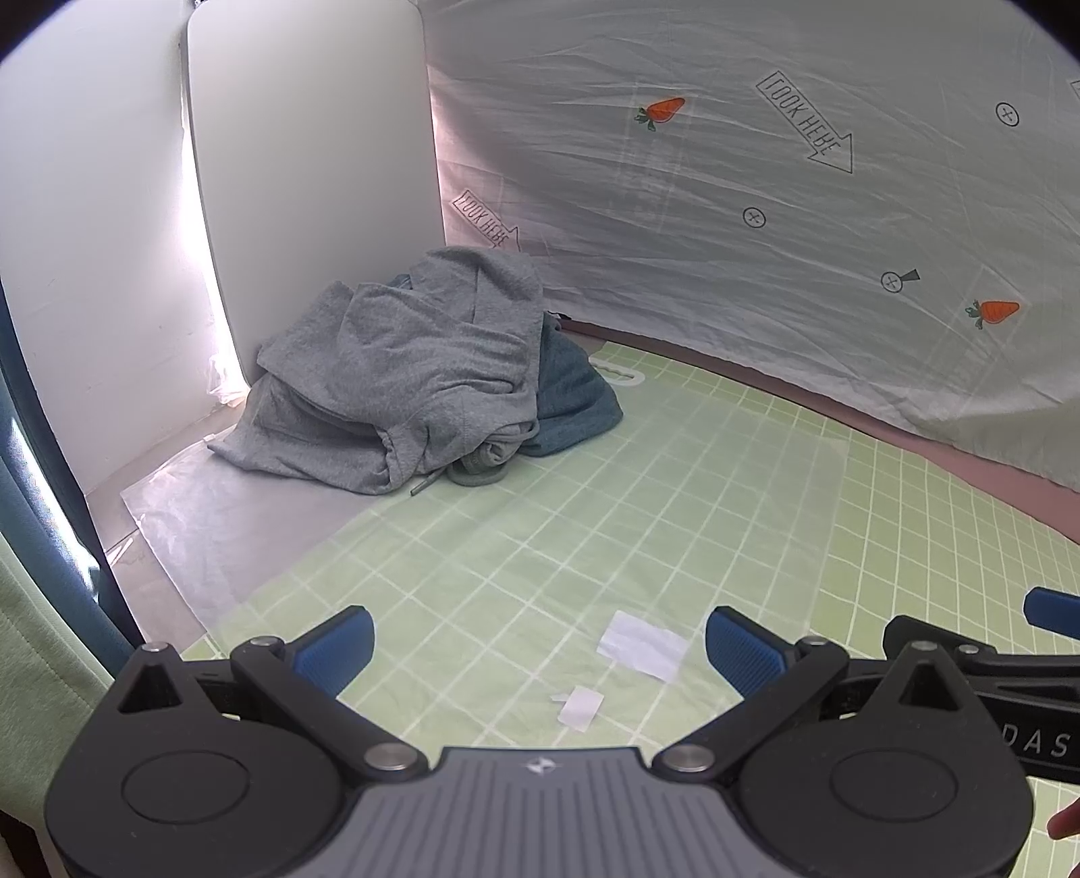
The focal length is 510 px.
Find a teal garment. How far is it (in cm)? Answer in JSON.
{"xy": [574, 398], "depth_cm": 56.0}
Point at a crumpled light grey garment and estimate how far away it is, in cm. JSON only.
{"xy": [397, 377], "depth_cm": 46.5}
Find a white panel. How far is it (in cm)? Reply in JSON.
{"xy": [304, 169], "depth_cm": 51.1}
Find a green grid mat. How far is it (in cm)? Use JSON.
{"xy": [609, 512], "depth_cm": 44.2}
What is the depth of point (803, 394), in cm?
60.3
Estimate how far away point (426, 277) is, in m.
0.57
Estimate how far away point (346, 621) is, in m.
0.12
